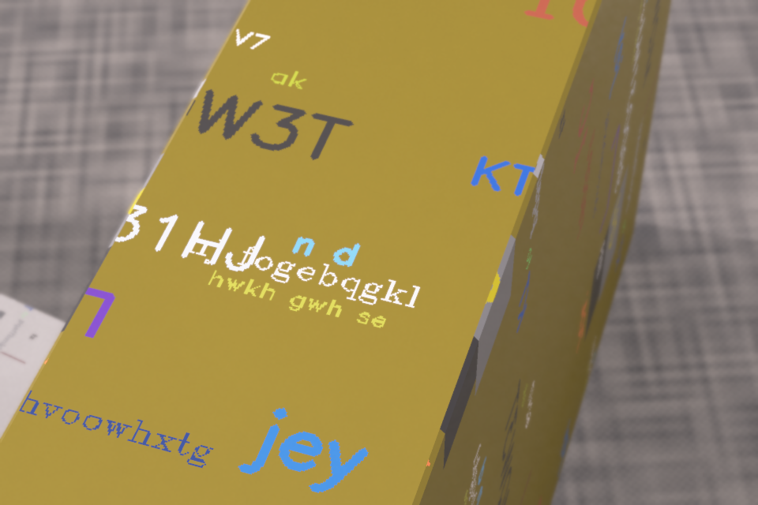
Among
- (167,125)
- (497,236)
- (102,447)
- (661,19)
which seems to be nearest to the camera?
(102,447)

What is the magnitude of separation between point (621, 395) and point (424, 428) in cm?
25.2

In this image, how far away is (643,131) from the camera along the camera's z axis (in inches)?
18.54

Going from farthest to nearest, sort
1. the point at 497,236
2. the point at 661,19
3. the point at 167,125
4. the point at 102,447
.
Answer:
the point at 167,125, the point at 661,19, the point at 497,236, the point at 102,447

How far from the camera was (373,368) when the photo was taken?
251 millimetres

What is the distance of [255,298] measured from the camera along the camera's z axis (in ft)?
0.851

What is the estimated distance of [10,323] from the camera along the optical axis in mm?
469

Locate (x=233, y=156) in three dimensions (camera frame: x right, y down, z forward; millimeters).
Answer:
(-23, -15, 279)

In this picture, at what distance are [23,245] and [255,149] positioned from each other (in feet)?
0.854

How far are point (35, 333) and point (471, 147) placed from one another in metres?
0.218

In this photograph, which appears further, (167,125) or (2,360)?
(167,125)

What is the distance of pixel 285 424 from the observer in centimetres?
24.4

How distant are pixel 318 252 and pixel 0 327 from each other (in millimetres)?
224

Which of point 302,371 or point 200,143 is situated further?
point 200,143

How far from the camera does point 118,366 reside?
0.251 metres

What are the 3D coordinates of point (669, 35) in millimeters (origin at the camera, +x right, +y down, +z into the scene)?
(98, -73, 586)

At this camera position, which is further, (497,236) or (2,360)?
(2,360)

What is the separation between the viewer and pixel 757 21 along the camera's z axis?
0.591 m

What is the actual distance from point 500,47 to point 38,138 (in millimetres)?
289

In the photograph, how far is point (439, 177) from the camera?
10.85 inches

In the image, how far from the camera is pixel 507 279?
0.270 m

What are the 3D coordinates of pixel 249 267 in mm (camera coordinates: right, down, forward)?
(-20, 2, 263)

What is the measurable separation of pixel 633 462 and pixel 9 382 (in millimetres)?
169
